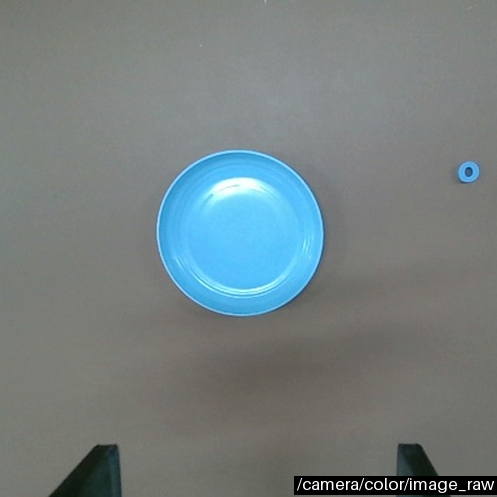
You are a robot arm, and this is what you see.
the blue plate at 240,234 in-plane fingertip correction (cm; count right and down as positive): [-5.0, -7.7]
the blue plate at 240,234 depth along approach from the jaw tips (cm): 41.7
